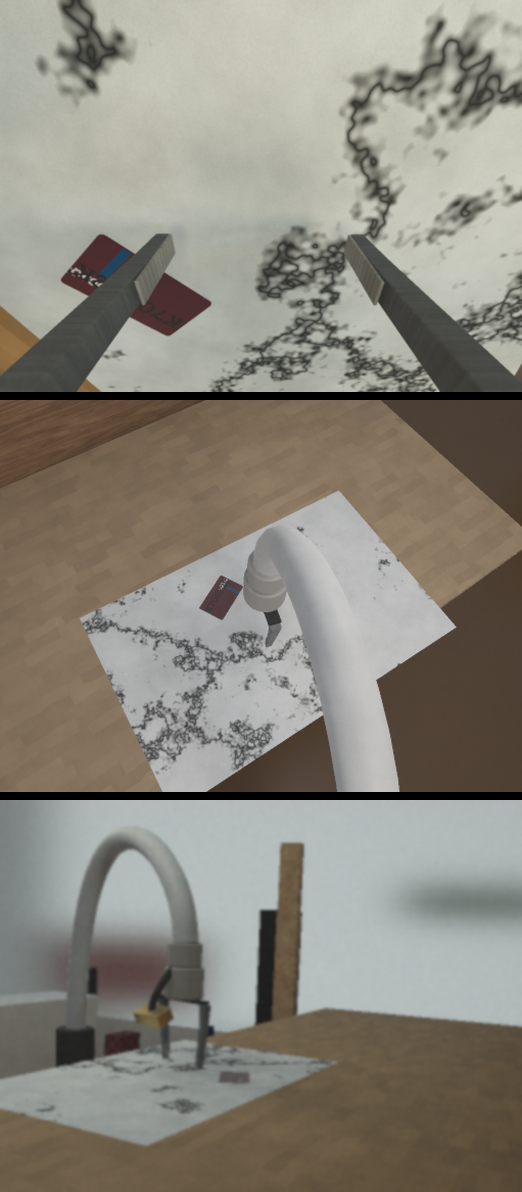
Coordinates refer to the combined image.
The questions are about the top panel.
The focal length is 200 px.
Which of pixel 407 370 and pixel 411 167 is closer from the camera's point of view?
pixel 411 167

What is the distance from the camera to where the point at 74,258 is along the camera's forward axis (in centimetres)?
12.3

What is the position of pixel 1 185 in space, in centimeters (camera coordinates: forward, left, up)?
(10.3, 13.5, 0.5)

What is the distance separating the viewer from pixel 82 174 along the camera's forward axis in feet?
0.33

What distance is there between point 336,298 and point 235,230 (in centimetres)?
9.2

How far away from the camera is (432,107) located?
0.09 m

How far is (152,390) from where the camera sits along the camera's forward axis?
19.2 centimetres

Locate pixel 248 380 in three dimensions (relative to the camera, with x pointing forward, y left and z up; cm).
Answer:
(18.8, 1.2, -17.5)

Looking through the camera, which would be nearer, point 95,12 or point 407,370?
point 95,12

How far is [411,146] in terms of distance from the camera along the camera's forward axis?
9.9 cm

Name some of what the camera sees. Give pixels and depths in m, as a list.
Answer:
- card (163,302): 0.140 m

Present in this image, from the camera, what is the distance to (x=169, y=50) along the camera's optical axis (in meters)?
0.08

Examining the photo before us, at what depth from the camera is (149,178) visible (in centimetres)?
10.3

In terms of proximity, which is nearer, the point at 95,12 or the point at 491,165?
the point at 95,12

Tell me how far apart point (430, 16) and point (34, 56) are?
0.16m

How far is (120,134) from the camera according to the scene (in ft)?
0.31

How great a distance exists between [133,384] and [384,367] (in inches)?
9.32
